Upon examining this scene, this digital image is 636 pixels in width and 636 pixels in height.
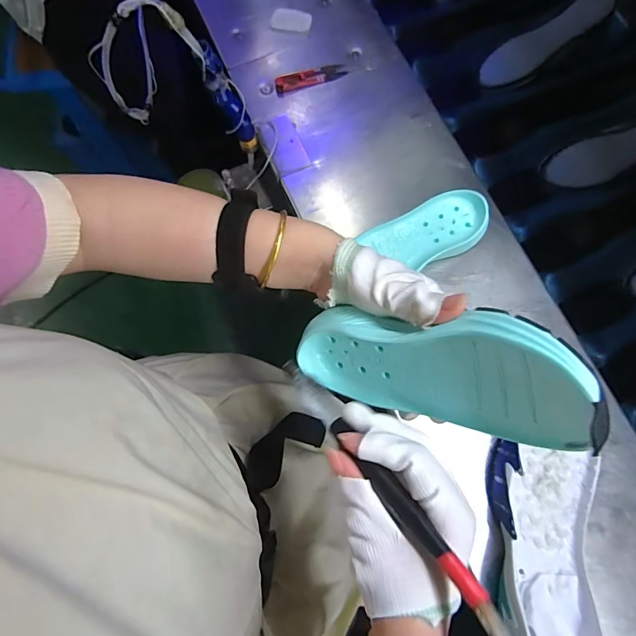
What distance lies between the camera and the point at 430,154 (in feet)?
1.76

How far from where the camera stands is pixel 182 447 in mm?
255

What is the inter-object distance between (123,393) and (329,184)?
0.39 metres

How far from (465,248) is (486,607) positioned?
37.5 centimetres

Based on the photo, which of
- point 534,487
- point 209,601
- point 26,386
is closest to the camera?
point 26,386

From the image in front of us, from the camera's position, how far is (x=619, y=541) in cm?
41.3

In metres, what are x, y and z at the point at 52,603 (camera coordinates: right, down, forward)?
(-0.103, 0.111, 0.158)

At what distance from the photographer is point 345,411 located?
0.27m

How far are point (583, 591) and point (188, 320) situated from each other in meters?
0.61

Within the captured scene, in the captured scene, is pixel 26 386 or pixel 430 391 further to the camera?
pixel 430 391

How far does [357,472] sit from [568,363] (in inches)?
5.01

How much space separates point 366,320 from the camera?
284 millimetres

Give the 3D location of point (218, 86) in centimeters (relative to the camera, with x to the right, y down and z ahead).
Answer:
(-11.1, -25.6, 45.9)

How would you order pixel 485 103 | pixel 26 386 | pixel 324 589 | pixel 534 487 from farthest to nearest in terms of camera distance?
pixel 485 103 → pixel 534 487 → pixel 324 589 → pixel 26 386

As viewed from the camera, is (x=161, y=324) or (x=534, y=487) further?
(x=161, y=324)

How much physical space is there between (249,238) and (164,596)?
22.0 cm

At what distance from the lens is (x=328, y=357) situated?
32.6 cm

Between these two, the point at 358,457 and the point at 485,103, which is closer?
the point at 358,457

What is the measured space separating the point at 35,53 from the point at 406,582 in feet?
4.15

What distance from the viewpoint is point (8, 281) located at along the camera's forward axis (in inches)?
9.91

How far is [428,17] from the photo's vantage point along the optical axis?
673 mm

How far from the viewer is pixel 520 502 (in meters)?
0.41

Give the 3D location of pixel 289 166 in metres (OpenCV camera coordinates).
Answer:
(-0.037, -0.196, 0.535)
